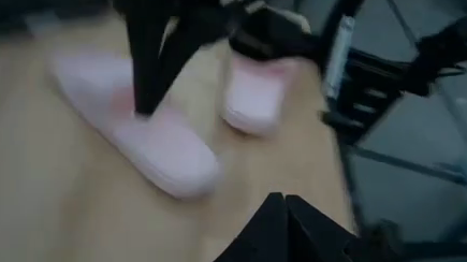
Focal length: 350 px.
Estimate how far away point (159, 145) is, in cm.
40.2
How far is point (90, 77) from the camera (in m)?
0.41
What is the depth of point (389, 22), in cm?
355.8
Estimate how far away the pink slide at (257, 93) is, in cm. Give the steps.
Physical size ~ 9.2 cm
Edge pixels: (226, 89), (283, 98)
Size in the image = sqrt((283 - 226)**2 + (98 - 89)**2) = 58 px
Distance = focal length * physical size / size in the image = 350 * 9.2 / 58 = 55.5 cm
